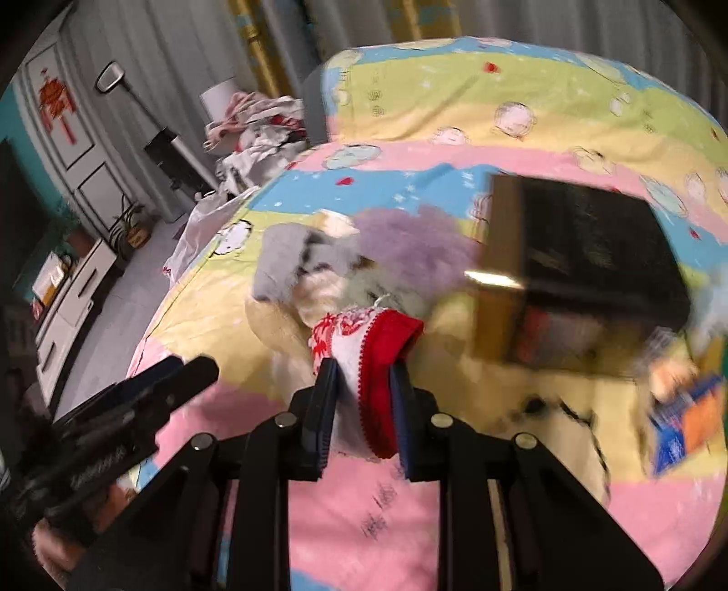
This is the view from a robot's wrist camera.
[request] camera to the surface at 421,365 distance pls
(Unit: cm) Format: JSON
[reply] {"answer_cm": 21.3}
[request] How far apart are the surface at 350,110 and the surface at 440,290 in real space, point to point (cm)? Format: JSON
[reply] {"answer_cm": 48.2}
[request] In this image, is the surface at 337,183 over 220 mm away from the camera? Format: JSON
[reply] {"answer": true}
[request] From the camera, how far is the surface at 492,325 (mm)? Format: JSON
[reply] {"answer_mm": 152}
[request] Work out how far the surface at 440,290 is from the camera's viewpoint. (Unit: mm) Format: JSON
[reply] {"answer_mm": 208}
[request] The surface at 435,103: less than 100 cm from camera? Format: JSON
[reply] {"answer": true}
